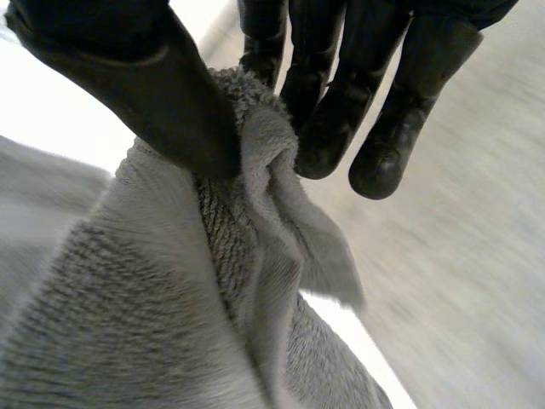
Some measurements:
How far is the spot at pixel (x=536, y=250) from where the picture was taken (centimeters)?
46.2 centimeters
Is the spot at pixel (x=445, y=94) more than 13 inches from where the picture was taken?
yes
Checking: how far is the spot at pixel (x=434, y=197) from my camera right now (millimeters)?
544 millimeters
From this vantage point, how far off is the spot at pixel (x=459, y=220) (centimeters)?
52.0 centimeters
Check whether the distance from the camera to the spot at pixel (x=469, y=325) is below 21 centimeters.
no
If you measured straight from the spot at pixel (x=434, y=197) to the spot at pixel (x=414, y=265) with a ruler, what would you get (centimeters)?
11.6 centimeters
